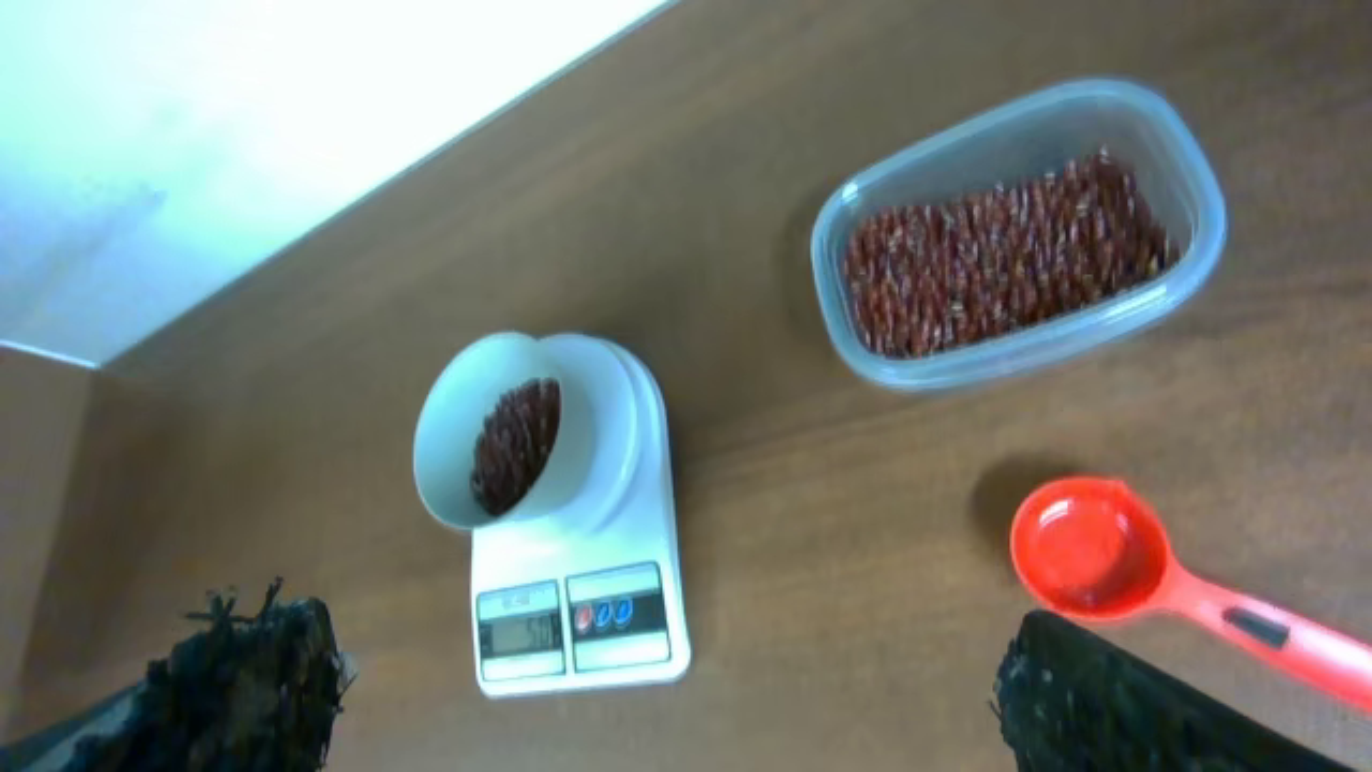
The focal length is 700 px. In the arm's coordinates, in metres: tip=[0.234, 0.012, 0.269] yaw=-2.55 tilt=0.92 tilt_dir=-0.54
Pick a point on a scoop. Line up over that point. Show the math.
Scoop: pixel (1098, 567)
Where the gripper would land: (981, 655)
Error right in the picture ≈ 0.054 m
Error up in the picture ≈ 0.037 m
Picture right, in the arm's axes = (cos(yaw), sin(yaw)) = (cos(-2.55), sin(-2.55)) = (-0.830, -0.558)
Picture up, in the arm's axes = (-sin(yaw), cos(yaw)) = (0.558, -0.830)
Move = error right × picture right + error up × picture up = 0.054 × (-0.830, -0.558) + 0.037 × (0.558, -0.830) = (-0.024, -0.061) m
Target = tip + move = (0.234, 0.012) + (-0.024, -0.061) = (0.210, -0.049) m
Distance to move = √((-0.024)² + (-0.061)²) = 0.066 m
Lined up already (within 0.02 m)? 0.066 ≥ 0.02, so no
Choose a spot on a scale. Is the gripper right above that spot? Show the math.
Scale: pixel (579, 614)
Where the gripper would land: (981, 655)
Error right in the picture ≈ -0.221 m
Error up in the picture ≈ 0.023 m
Picture right, in the arm's axes = (cos(yaw), sin(yaw)) = (cos(-2.55), sin(-2.55)) = (-0.830, -0.558)
Picture up, in the arm's axes = (-sin(yaw), cos(yaw)) = (0.558, -0.830)
Move = error right × picture right + error up × picture up = -0.221 × (-0.830, -0.558) + 0.023 × (0.558, -0.830) = (0.196, 0.104) m
Target = tip + move = (0.234, 0.012) + (0.196, 0.104) = (0.430, 0.116) m
Distance to move = √(0.196² + 0.104²) = 0.222 m
Lined up (within 0.02 m)? 0.222 ≥ 0.02, so no
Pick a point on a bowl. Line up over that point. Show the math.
Bowl: pixel (1017, 142)
Where the gripper would land: (981, 655)
Error right in the picture ≈ 0.057 m
Error up in the picture ≈ 0.227 m
Picture right, in the arm's axes = (cos(yaw), sin(yaw)) = (cos(-2.55), sin(-2.55)) = (-0.830, -0.558)
Picture up, in the arm's axes = (-sin(yaw), cos(yaw)) = (0.558, -0.830)
Move = error right × picture right + error up × picture up = 0.057 × (-0.830, -0.558) + 0.227 × (0.558, -0.830) = (0.079, -0.220) m
Target = tip + move = (0.234, 0.012) + (0.079, -0.220) = (0.313, -0.208) m
Distance to move = √(0.079² + (-0.220)²) = 0.234 m
Lined up already (within 0.02 m)? 0.234 ≥ 0.02, so no
